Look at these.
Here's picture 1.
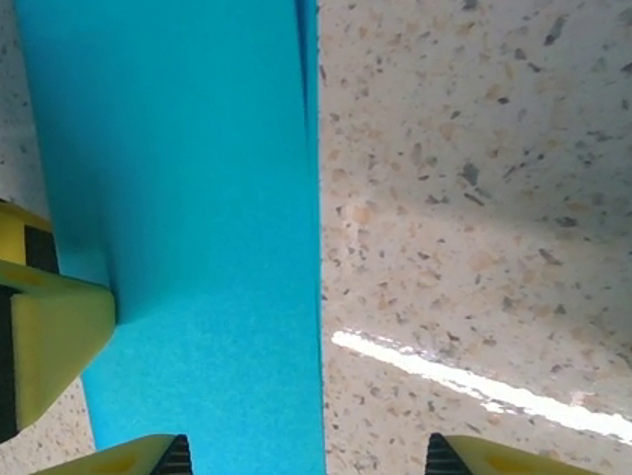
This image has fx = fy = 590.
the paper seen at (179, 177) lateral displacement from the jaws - Left by 3.4 centimetres
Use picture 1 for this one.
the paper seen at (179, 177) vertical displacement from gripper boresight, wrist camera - Up by 1.8 centimetres
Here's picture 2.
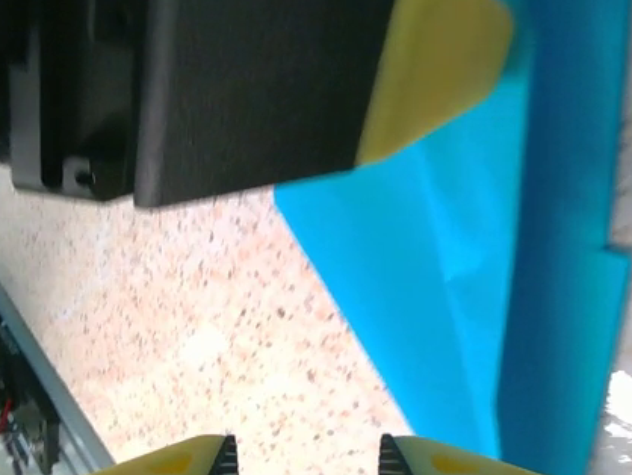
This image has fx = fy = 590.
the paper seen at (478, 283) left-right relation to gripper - Right
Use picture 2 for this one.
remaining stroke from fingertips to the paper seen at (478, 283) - 5.8 centimetres
